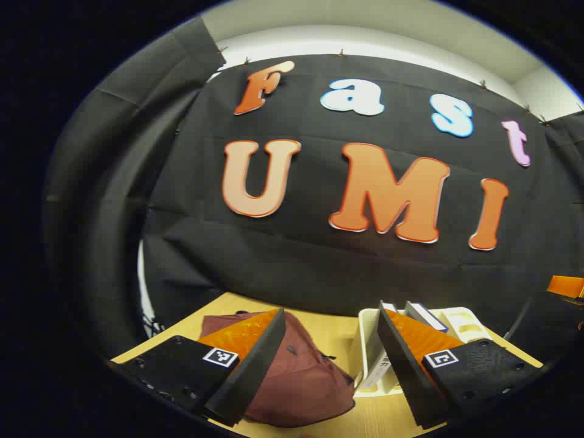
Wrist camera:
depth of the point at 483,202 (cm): 28.9
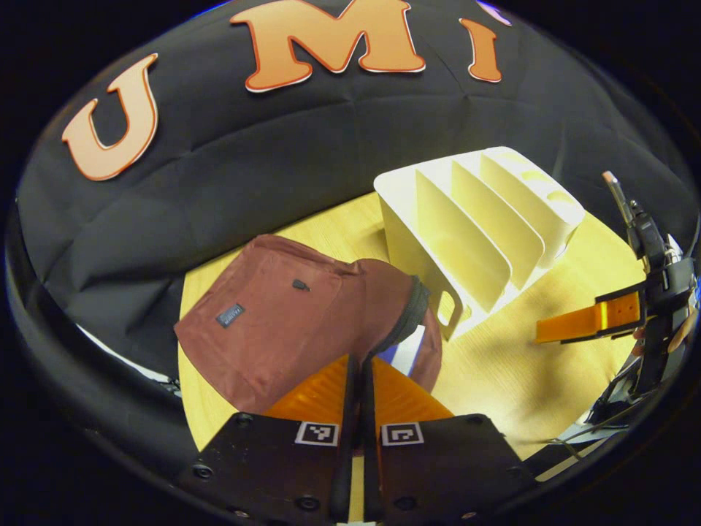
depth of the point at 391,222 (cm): 35.2
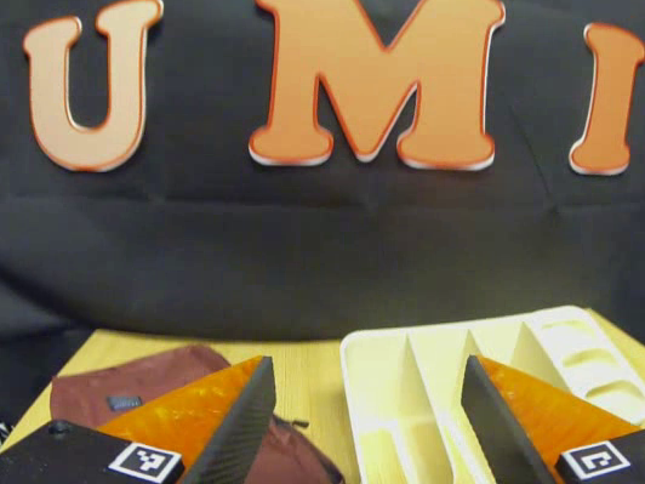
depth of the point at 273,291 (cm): 66.5
